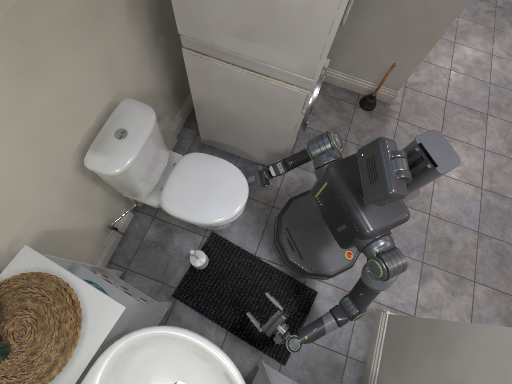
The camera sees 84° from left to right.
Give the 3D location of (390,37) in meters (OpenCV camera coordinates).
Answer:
(0.876, -1.006, 1.854)

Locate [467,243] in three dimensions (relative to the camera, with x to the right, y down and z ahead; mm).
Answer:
(1447, 352, 1948)

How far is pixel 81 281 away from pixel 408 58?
2249mm

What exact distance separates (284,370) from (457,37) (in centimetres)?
314.9

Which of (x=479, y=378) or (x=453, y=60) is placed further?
(x=453, y=60)

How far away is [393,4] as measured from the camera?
1.675m

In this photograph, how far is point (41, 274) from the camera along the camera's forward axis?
938 millimetres

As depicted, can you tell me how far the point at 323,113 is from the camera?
223.6cm

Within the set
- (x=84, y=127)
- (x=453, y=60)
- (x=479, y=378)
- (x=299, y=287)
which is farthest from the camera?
(x=453, y=60)

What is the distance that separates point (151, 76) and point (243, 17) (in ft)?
2.309

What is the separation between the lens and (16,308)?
0.902m

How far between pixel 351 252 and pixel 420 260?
628 millimetres

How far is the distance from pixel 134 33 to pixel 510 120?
9.347ft

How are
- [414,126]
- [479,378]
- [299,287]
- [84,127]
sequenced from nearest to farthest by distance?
1. [479,378]
2. [84,127]
3. [299,287]
4. [414,126]

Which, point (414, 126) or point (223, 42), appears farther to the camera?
point (414, 126)

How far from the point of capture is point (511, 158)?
87.27 inches

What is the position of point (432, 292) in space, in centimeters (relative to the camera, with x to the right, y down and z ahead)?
(112.6, 64.1, 181.8)

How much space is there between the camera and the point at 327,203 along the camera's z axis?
107.6cm

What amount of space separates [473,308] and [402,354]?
78.4 cm

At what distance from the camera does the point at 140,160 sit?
1236mm

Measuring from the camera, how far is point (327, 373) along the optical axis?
5.313 ft

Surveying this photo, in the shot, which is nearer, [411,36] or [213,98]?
[213,98]

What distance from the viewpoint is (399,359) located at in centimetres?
139.5
